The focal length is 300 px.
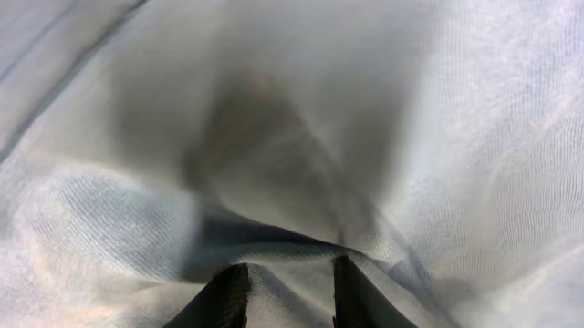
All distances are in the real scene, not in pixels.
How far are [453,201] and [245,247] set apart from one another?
0.069 m

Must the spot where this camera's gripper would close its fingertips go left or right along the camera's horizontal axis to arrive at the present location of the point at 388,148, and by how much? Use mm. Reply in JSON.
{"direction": "right", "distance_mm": 28}

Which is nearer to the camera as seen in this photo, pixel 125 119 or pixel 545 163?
pixel 125 119

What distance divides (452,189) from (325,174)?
43 millimetres

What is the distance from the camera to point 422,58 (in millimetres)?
71

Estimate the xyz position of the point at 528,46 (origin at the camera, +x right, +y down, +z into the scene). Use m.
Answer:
(0.059, -0.030, 0.074)

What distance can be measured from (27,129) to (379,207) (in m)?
0.093

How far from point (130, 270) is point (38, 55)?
62 mm

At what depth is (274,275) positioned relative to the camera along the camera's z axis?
99 millimetres

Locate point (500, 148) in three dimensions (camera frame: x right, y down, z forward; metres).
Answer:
(0.063, -0.005, 0.089)

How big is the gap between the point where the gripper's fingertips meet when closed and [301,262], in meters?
0.005

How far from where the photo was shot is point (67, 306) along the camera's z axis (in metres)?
0.093

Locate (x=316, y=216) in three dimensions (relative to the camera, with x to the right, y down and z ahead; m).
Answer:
(0.007, 0.016, 0.090)

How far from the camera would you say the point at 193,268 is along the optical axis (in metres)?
0.093

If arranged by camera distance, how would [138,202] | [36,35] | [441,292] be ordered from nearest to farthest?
[36,35], [138,202], [441,292]

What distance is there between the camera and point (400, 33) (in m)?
0.067

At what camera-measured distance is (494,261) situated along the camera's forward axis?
0.114m

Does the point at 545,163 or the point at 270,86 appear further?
the point at 545,163

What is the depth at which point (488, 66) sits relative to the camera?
75 millimetres

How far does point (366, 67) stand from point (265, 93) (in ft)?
0.081

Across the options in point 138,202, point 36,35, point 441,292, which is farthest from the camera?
point 441,292

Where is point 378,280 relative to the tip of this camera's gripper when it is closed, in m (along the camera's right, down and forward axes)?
(0.033, 0.009, 0.014)

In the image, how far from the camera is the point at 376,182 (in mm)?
88

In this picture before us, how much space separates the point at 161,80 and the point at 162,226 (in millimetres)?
41

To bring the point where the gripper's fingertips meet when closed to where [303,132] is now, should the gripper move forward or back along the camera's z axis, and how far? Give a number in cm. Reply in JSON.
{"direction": "back", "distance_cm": 1.9}

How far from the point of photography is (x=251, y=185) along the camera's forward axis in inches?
3.20

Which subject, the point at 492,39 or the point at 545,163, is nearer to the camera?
the point at 492,39
